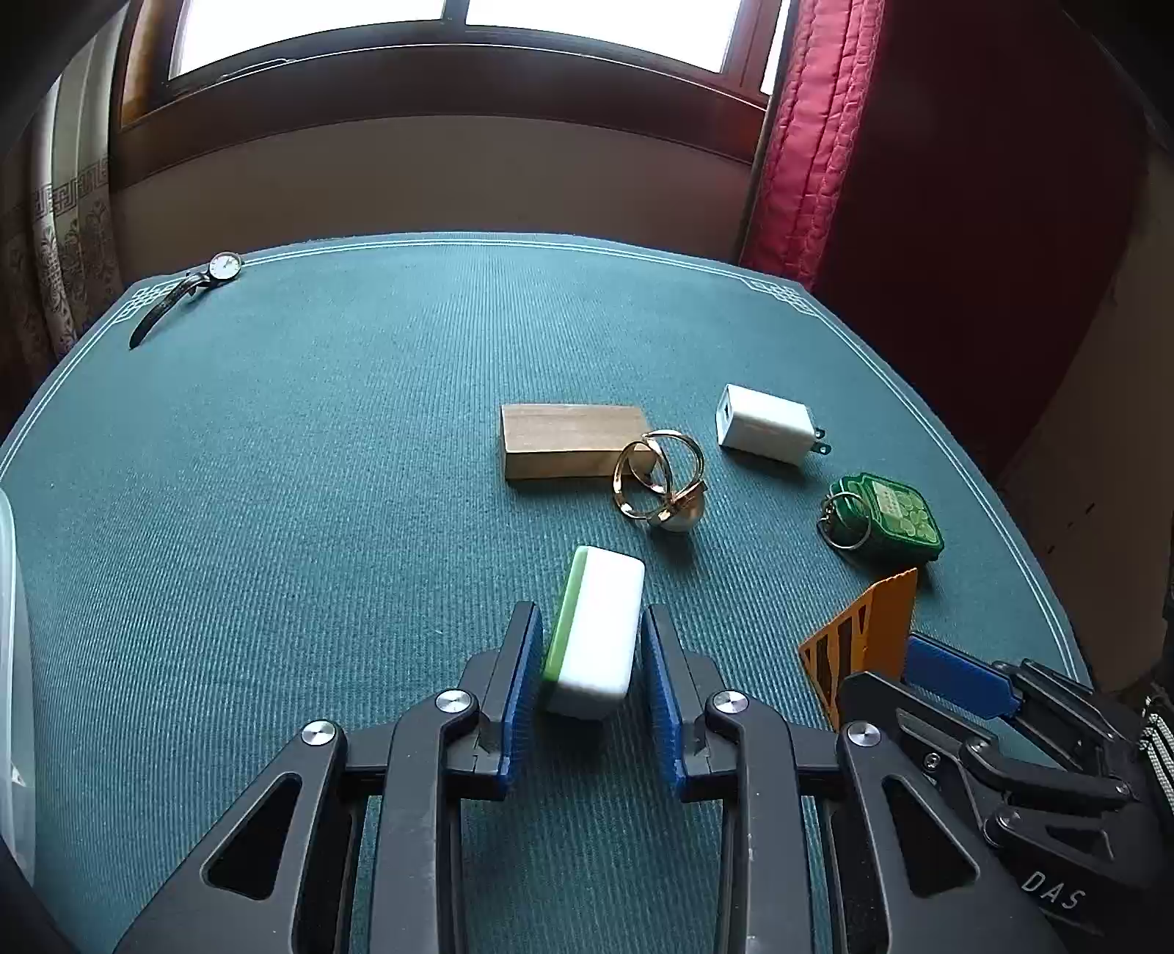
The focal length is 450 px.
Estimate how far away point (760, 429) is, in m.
0.190
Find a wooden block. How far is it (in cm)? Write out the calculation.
Pixel: (548, 439)
Opposite edges: (503, 442), (629, 442)
Span in the image = 629 - 503 = 126 px
True span ≈ 4.8 cm
Depth = focal length * true span / span in the image = 450 * 4.8 / 126 = 17.1 cm
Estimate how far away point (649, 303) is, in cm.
29.9
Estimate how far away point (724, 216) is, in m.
0.613
